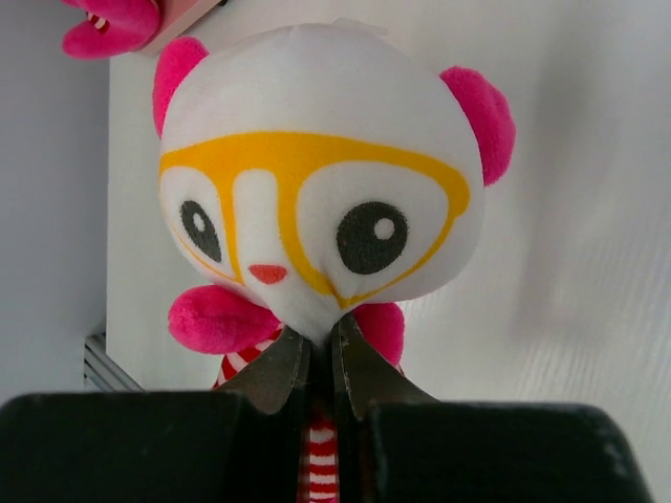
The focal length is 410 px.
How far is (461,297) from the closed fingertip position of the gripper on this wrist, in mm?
151

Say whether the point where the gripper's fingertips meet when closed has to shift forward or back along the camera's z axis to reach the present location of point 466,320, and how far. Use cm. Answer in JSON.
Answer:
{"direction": "forward", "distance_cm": 12.3}

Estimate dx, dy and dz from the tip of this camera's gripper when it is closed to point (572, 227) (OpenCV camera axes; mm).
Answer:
(136, -35, 78)

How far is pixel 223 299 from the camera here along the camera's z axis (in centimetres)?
12.4

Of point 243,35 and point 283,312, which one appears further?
point 243,35

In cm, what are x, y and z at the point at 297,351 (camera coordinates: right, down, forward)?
(-0.9, 2.3, 9.7)

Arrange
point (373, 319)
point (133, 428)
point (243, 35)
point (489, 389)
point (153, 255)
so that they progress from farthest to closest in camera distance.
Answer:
point (153, 255) > point (243, 35) > point (489, 389) > point (373, 319) > point (133, 428)

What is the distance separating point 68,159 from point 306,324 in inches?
25.65

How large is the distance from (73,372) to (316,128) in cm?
79.8

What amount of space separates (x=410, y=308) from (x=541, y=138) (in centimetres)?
13.9

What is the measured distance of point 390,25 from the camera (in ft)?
0.933

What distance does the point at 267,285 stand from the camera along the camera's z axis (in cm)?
10.9

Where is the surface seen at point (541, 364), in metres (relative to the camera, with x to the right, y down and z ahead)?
(0.123, 0.065, 0.244)

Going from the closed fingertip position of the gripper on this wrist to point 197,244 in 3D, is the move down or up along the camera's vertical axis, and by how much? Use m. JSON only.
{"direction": "up", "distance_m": 0.023}

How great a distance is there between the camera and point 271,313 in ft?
0.417

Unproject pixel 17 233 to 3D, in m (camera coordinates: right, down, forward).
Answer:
(-0.460, -0.031, 0.587)

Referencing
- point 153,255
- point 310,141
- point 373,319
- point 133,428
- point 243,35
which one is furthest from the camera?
point 153,255

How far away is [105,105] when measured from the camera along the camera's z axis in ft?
2.039

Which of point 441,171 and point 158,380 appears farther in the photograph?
point 158,380

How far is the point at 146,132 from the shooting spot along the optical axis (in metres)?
0.511

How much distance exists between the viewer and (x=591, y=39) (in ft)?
0.696

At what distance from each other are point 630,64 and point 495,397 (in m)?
0.202

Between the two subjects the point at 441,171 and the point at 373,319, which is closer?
the point at 441,171

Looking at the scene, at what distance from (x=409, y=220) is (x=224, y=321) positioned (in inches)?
2.41

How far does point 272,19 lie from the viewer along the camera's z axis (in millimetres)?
354

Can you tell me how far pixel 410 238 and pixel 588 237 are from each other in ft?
0.538

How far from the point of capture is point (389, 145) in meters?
0.098
